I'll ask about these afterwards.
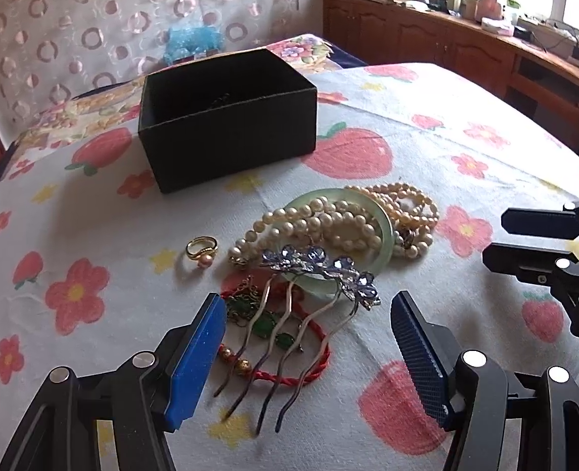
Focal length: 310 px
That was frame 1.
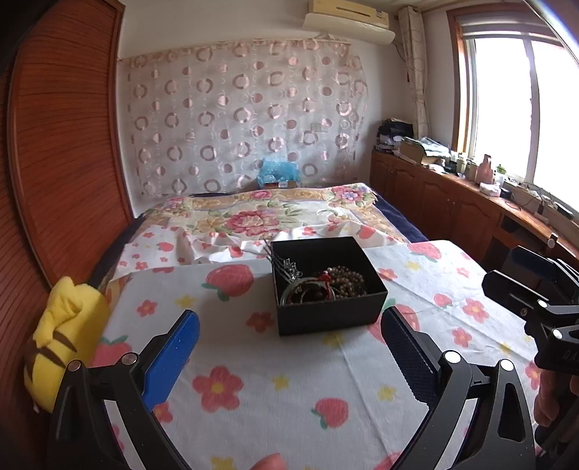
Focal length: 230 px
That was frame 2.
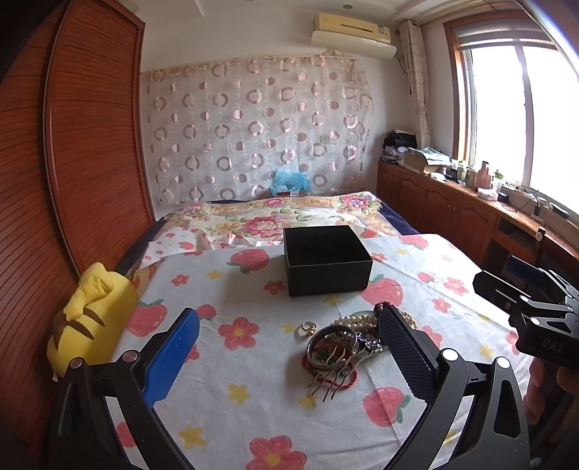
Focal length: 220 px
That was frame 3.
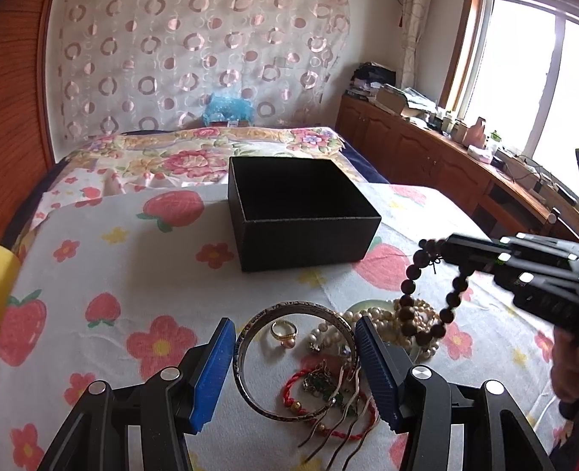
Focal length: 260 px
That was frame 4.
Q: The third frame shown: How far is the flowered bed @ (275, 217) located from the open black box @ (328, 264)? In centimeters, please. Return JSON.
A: {"result_cm": 107.0}
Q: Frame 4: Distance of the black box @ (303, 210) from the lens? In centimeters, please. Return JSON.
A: {"result_cm": 32.4}
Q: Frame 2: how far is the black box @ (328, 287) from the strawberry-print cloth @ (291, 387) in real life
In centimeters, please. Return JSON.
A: {"result_cm": 13.1}
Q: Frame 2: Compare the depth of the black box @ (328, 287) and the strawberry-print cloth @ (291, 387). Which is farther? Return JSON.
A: {"result": "black box"}
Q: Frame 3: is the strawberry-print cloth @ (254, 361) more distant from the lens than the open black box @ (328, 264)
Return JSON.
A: {"result": false}
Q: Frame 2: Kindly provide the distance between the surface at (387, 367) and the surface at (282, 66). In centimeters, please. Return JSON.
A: {"result_cm": 220.3}
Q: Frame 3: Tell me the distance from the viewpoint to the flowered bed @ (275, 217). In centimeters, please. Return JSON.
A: {"result_cm": 135.2}
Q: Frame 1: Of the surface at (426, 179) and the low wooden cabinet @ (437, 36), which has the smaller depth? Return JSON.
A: {"result": "surface at (426, 179)"}
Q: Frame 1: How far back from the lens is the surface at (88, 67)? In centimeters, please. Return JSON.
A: {"result_cm": 147.6}
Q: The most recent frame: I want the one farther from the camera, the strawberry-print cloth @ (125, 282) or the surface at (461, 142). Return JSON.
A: {"result": "surface at (461, 142)"}
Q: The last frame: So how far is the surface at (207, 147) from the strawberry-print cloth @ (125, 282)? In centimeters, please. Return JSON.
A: {"result_cm": 108.2}
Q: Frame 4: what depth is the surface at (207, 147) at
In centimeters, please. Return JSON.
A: {"result_cm": 115.0}
